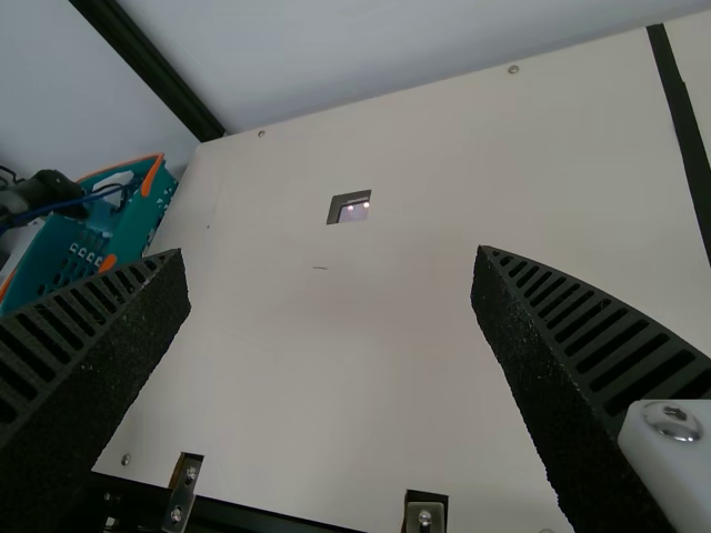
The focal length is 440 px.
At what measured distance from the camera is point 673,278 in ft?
1.265

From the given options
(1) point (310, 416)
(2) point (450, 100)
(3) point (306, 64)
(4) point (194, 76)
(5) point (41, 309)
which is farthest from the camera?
(4) point (194, 76)

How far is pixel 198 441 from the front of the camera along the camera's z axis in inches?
20.12

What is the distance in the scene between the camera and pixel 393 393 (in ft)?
1.449

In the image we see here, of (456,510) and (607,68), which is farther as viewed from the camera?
(607,68)

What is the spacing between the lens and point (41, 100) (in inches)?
36.08

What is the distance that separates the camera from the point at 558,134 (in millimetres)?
515

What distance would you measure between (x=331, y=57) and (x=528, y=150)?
37.2 cm

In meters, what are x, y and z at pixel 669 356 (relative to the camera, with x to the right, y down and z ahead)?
(0.052, 0.015, 0.072)

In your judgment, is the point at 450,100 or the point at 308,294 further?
the point at 450,100

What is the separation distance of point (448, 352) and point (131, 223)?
57.1 cm

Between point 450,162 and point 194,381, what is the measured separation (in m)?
0.435

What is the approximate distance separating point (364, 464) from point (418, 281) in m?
0.200

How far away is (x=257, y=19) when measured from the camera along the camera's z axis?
678 mm

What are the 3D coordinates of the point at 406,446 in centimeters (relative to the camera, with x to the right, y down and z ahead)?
(4.7, 17.1, 41.0)

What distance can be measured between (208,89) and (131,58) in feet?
0.435

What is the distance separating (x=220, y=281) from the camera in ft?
2.092

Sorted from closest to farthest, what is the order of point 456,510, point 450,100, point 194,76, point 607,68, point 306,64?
point 456,510, point 607,68, point 450,100, point 306,64, point 194,76

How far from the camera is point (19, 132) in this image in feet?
3.364

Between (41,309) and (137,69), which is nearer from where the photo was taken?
(41,309)

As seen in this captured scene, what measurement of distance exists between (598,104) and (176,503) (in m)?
0.669

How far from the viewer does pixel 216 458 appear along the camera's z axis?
490 millimetres

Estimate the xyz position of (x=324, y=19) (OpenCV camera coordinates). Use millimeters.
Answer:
(-48, -376, 659)
